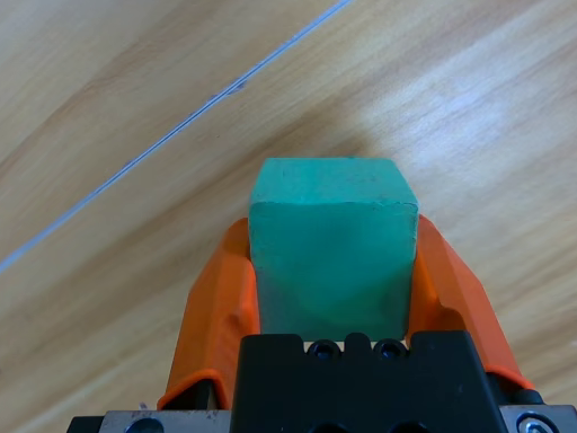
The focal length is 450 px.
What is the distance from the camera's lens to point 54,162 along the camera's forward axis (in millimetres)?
170

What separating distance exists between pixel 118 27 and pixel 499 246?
0.529 ft

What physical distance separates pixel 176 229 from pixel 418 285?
0.103 metres

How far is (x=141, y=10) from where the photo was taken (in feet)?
0.486

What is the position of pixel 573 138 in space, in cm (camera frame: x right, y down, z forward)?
(10.2, -2.8, 15.4)

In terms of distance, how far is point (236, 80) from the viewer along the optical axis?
0.508 feet

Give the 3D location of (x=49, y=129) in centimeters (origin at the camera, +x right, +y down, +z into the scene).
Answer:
(-8.9, -3.3, 16.5)

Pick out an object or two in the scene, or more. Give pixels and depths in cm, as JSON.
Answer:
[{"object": "green cube", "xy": [329, 241], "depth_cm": 10.8}]

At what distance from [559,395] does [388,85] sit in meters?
0.158

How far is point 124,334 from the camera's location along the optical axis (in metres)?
0.197

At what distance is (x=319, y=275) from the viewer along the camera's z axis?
0.367 ft

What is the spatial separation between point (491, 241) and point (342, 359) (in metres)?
0.118

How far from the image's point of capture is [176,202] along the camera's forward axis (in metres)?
0.173

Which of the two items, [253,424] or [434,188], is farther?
[434,188]

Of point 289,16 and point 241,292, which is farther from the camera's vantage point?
point 289,16

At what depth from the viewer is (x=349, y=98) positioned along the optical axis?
0.154 metres

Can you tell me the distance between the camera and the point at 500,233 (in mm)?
169

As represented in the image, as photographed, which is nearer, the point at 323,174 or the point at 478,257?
the point at 323,174
